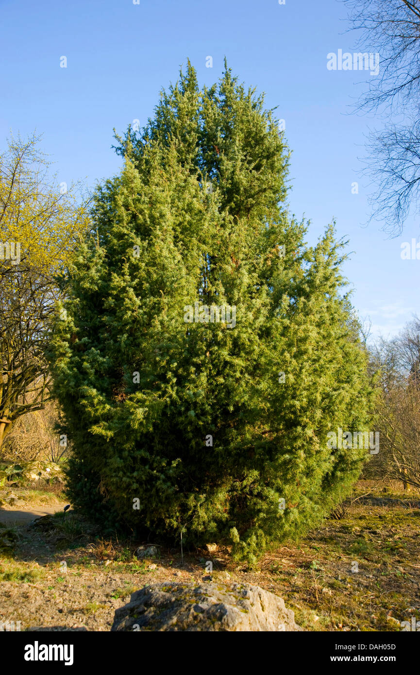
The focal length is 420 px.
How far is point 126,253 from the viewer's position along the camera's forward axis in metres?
9.14

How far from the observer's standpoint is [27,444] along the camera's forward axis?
2091 cm

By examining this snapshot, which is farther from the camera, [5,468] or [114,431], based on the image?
[5,468]

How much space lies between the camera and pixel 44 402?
16.8 m

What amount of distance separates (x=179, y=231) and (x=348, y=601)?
7.77 meters

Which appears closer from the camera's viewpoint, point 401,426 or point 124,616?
point 124,616

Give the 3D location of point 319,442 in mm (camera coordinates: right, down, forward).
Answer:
(1792, 1725, 6891)

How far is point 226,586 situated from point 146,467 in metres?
3.78

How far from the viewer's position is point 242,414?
7.12 meters

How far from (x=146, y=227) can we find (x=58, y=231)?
24.9 feet

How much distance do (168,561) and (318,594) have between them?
2.80m

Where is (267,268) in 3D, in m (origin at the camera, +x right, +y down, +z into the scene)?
(1.34, -1.59, 9.73)

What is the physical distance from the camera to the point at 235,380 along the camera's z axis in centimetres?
731

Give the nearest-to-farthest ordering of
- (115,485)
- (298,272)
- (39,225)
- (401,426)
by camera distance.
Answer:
1. (115,485)
2. (298,272)
3. (401,426)
4. (39,225)

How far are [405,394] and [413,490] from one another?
431cm

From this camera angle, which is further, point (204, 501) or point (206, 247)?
point (206, 247)

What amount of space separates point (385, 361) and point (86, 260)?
49.1ft

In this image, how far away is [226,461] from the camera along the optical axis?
24.2 feet

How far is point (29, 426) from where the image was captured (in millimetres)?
21891

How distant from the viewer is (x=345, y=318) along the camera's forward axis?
34.1 feet

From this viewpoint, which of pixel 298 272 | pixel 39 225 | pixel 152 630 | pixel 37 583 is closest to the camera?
pixel 152 630

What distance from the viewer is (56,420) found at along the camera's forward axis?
40.4 feet
